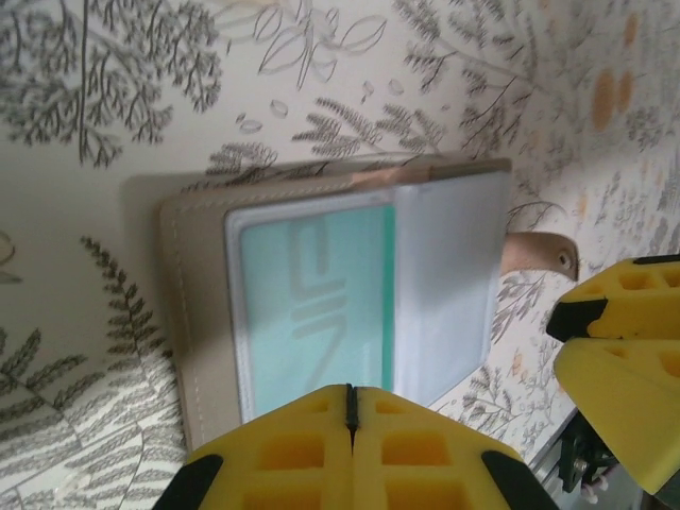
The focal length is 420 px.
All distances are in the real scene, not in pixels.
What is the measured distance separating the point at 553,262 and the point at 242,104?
16.8 centimetres

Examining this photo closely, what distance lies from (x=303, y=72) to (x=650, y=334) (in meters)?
0.139

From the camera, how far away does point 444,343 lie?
178mm

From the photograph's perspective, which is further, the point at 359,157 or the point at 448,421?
the point at 359,157

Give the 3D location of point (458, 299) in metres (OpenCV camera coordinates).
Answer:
(0.049, 0.019, 0.177)

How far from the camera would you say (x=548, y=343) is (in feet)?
0.937

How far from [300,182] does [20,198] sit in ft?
0.211

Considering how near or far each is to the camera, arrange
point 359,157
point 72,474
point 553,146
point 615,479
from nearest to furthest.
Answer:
point 72,474
point 359,157
point 553,146
point 615,479

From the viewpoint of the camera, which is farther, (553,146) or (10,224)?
(553,146)

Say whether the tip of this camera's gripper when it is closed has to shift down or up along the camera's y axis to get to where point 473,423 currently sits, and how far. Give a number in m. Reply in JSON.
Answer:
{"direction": "down", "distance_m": 0.060}

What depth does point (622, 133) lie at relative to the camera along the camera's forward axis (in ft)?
0.992

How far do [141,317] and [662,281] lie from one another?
0.530ft

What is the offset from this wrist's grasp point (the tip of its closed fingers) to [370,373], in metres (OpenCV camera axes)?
(0.008, 0.008, 0.054)

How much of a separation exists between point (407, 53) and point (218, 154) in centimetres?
7.8

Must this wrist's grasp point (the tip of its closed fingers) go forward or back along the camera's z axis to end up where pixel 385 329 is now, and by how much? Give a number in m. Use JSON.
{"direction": "forward", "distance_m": 0.055}

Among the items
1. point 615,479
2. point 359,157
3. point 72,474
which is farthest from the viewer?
point 615,479

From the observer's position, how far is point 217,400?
4.30 inches

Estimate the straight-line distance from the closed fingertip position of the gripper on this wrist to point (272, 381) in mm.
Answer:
34

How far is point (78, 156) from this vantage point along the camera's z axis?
8.4 centimetres

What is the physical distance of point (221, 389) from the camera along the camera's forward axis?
0.359 ft

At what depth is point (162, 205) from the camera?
0.097 m

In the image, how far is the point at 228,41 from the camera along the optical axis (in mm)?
100

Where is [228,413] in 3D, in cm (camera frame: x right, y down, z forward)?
(-3.1, 4.3, 11.2)

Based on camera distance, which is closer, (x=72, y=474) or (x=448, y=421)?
(x=448, y=421)

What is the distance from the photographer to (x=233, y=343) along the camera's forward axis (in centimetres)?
10.9

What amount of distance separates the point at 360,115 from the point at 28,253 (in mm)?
96

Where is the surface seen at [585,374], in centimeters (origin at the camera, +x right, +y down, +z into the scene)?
(7.2, 3.5, 12.2)
